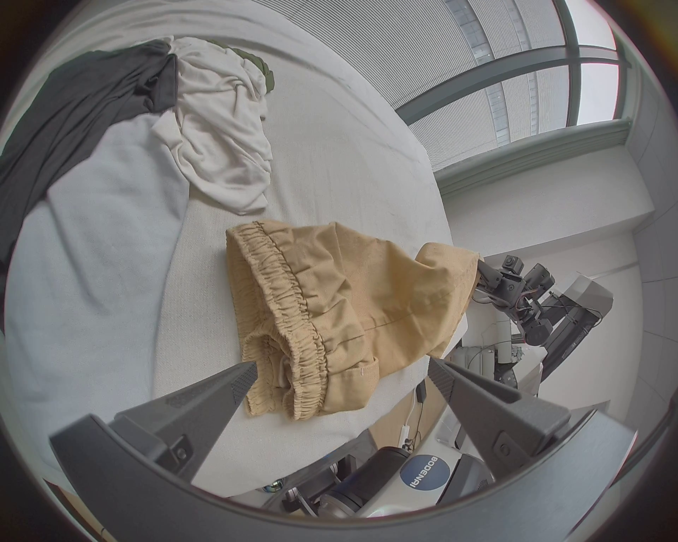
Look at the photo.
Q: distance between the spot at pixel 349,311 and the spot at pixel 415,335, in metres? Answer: 0.140 m
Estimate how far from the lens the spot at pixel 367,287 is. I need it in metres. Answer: 0.288 m
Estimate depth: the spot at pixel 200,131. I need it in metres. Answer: 0.131 m
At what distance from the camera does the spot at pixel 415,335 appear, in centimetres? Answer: 24.3 cm
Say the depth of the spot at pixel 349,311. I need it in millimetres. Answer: 163 mm
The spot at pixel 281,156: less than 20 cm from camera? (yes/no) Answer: No
